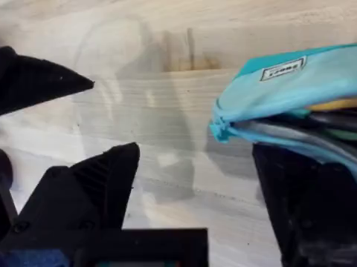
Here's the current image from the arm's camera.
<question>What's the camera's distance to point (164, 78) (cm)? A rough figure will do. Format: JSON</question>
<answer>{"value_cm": 32}</answer>
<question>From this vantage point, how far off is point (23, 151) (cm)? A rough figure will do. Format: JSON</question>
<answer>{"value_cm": 55}</answer>
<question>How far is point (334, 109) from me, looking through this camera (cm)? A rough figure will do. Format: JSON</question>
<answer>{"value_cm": 19}</answer>
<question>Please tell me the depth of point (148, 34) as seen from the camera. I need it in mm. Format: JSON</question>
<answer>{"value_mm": 329}</answer>
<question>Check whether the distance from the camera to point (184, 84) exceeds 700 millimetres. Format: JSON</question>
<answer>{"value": false}</answer>
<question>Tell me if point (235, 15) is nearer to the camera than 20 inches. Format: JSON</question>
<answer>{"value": true}</answer>
